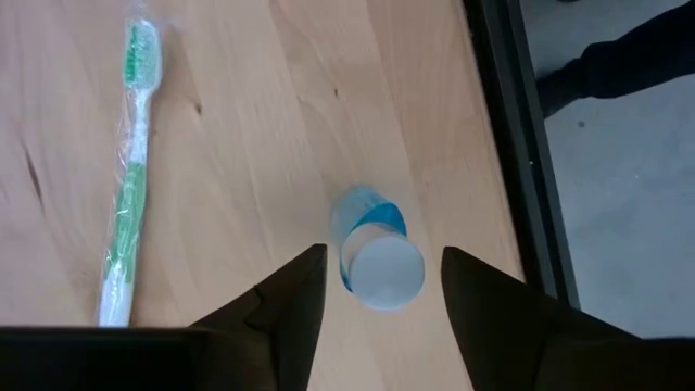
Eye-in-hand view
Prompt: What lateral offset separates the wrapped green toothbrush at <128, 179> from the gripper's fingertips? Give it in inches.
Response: Left: 4.7 in.

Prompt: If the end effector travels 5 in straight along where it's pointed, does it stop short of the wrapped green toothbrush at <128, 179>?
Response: No.

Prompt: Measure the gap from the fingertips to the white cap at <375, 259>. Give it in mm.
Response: 10 mm.

